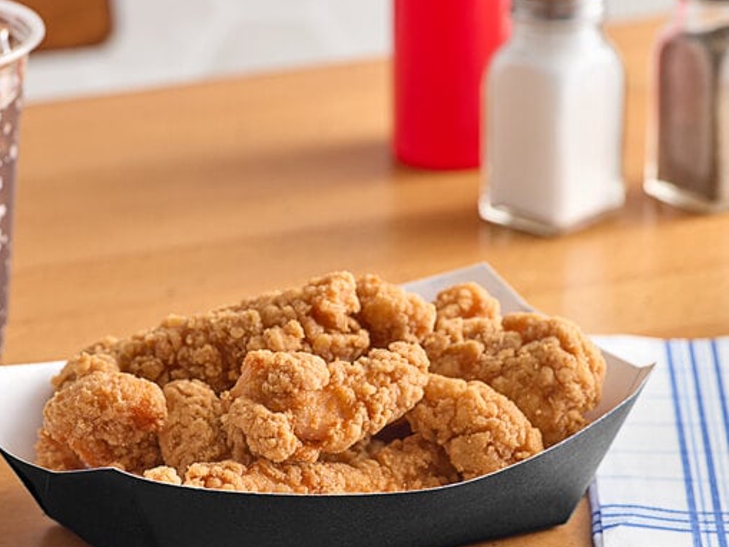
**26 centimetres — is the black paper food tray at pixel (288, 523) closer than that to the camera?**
no

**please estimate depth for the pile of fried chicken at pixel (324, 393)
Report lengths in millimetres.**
It's roughly 589 millimetres from the lens.

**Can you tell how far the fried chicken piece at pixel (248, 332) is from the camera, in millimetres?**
Roughly 616 millimetres.

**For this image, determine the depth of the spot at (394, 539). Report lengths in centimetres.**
Approximately 59.7 centimetres.

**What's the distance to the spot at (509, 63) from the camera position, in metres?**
About 0.811 metres from the camera.

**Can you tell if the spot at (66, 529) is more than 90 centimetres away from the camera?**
no

